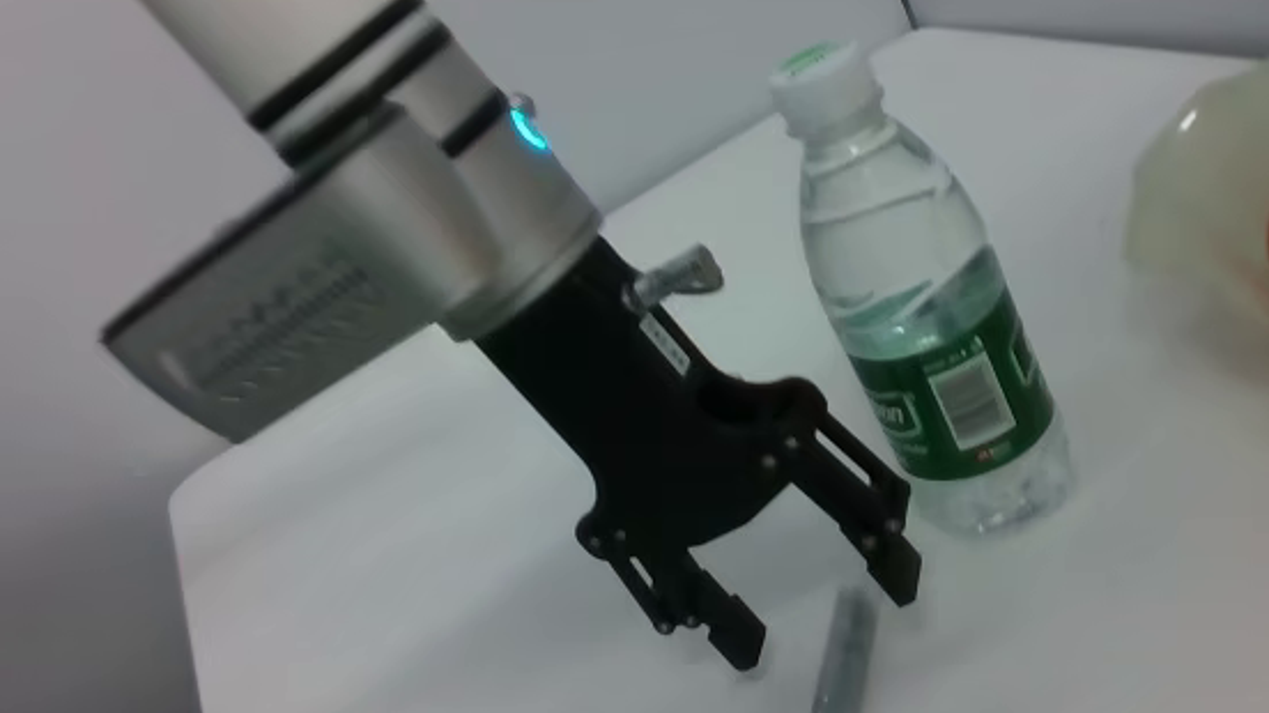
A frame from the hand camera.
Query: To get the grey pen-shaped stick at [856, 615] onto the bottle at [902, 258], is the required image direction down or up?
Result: up
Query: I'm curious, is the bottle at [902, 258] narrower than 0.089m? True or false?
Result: true
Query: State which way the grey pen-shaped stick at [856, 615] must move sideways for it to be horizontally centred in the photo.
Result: left
